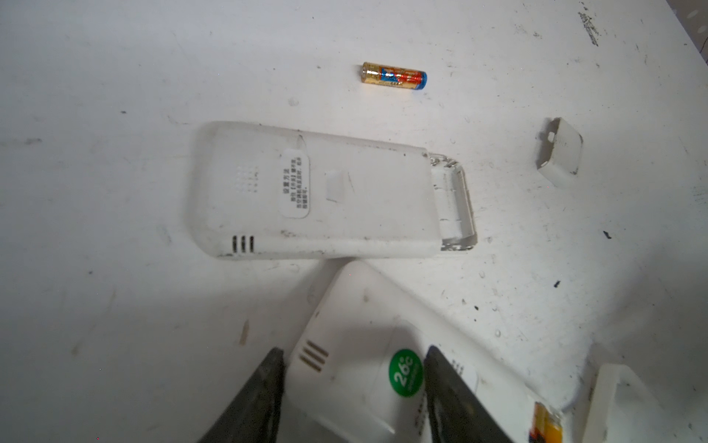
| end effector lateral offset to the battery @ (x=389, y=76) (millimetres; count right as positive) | 24 |
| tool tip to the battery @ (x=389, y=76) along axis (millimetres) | 106 |
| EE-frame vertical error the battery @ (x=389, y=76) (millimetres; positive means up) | 91 |
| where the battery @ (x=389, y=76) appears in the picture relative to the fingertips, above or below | above |
